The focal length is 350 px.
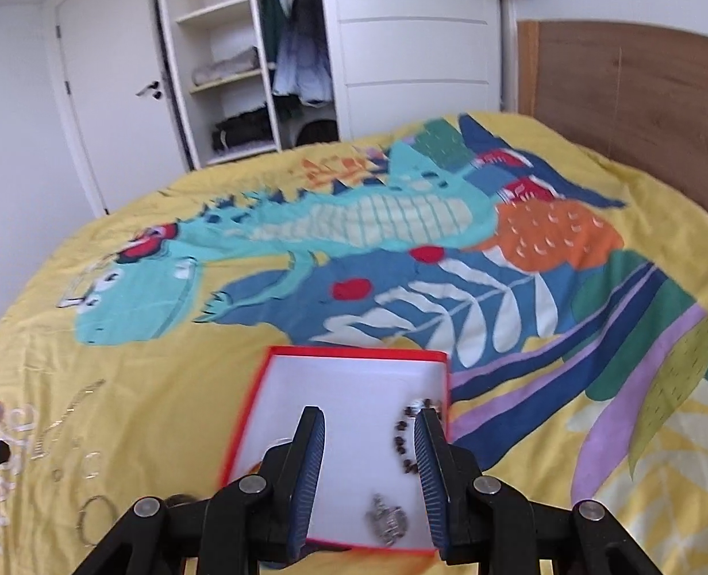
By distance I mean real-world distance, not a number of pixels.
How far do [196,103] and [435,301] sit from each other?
155.2 centimetres

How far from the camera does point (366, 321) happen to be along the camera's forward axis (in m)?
0.450

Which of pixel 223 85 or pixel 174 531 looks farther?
pixel 223 85

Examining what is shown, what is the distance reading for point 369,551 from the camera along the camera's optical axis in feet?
0.795

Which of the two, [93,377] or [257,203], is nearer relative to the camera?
[93,377]

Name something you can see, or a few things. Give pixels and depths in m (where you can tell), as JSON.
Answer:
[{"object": "open wardrobe", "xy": [245, 50], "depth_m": 1.425}, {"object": "beaded bracelet", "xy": [403, 442]}, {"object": "wooden headboard", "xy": [677, 107]}, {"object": "box", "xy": [355, 355], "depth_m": 0.388}]

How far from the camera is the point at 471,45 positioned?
1.231 m

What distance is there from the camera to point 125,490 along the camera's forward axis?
305 mm

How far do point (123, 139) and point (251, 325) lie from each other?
2.068 m

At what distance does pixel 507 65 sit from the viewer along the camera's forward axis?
1.273 m

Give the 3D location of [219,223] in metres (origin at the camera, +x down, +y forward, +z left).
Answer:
(-0.156, 0.788, 0.317)

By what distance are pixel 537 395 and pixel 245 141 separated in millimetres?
1665

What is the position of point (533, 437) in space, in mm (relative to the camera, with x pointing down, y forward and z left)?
(146, 297, -179)

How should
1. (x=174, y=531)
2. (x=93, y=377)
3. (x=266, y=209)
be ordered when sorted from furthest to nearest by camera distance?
(x=266, y=209), (x=93, y=377), (x=174, y=531)

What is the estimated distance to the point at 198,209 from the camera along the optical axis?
2.925ft

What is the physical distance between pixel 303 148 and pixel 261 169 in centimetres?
18.1

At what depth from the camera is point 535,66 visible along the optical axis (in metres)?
1.002

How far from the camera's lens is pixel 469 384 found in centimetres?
36.3
